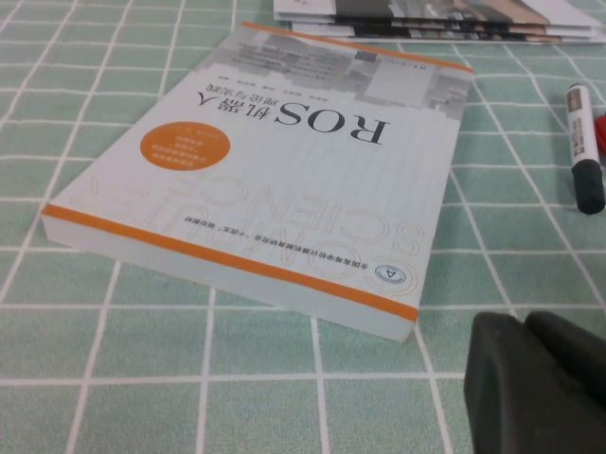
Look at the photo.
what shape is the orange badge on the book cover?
round
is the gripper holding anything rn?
nothing that I can see
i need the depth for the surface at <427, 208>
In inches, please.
The depth of the surface at <427, 208> is 12 inches.
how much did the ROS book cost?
Can't tell the book's price from the photo.
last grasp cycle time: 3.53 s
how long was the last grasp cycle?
3.53 s
